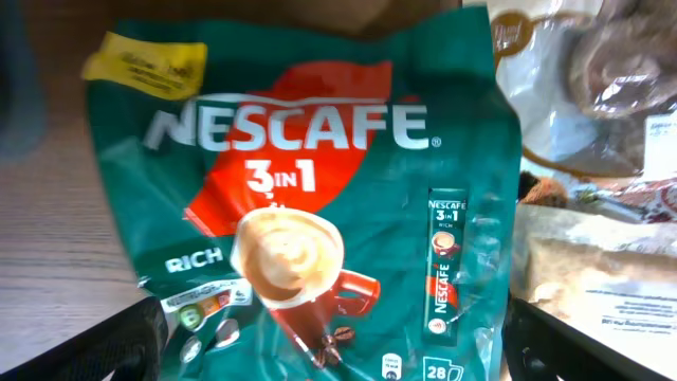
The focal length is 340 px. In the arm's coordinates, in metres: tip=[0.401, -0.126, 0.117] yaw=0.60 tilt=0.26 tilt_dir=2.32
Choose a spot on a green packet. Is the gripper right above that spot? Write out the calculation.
Green packet: pixel (309, 152)
Spot straight below the gripper: (341, 240)
Gap right in the picture ~ -0.013 m
Gap up in the picture ~ 0.041 m
Picture right, in the arm's axes = (cos(yaw), sin(yaw)) = (cos(0.60), sin(0.60)) = (0.825, 0.565)
Picture up, in the arm's axes = (-sin(yaw), cos(yaw)) = (-0.565, 0.825)
Move = gap right * picture right + gap up * picture up = -0.013 * (0.825, 0.565) + 0.041 * (-0.565, 0.825) = (-0.034, 0.026) m
Target = tip + move = (0.401, -0.126) + (-0.034, 0.026) = (0.367, -0.100) m
Length of the move = sqrt((-0.034)**2 + 0.026**2) = 0.043 m
Lined up (within 0.02 m)? 0.043 >= 0.02, so no
